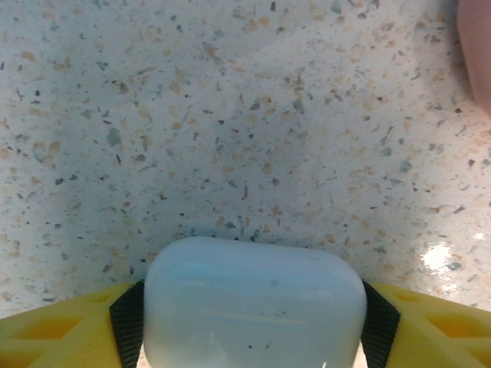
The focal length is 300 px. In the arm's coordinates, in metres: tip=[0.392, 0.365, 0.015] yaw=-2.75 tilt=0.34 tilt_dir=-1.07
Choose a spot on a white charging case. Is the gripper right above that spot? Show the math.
White charging case: pixel (255, 303)
Where the gripper would land: (251, 298)
Offset right in the picture ≈ 0.001 m
Offset up in the picture ≈ 0.008 m
Picture right, in the arm's axes = (cos(yaw), sin(yaw)) = (cos(-2.75), sin(-2.75)) = (-0.924, -0.382)
Picture up, in the arm's axes = (-sin(yaw), cos(yaw)) = (0.382, -0.924)
Move = offset right × picture right + offset up × picture up = 0.001 × (-0.924, -0.382) + 0.008 × (0.382, -0.924) = (0.002, -0.008) m
Goal = tip + move = (0.392, 0.365) + (0.002, -0.008) = (0.394, 0.357) m
Distance to move = √(0.002² + (-0.008)²) = 0.008 m
Lined up (within 0.02 m)? 0.008 < 0.02, so yes
